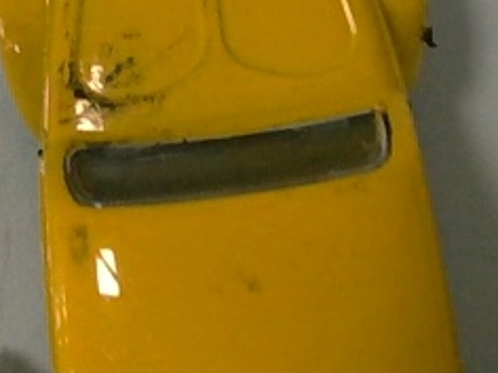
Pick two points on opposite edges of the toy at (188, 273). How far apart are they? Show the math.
Real size ≈ 3.9 cm
Edges: (47, 291), (437, 244)
Apparent size = √((437 - 47)² + (291 - 244)²) = 393 px
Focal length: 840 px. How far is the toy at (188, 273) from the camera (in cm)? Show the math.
Depth = focal length × real size / apparent size = 840 × 3.9 / 393 = 8.3 cm
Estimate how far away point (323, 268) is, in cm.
8.2
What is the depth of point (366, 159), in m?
0.085
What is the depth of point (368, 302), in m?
0.082
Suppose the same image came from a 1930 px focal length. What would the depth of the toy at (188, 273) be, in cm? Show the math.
Depth = focal length × real size / apparent size = 1930 × 3.9 / 393 = 19.2 cm
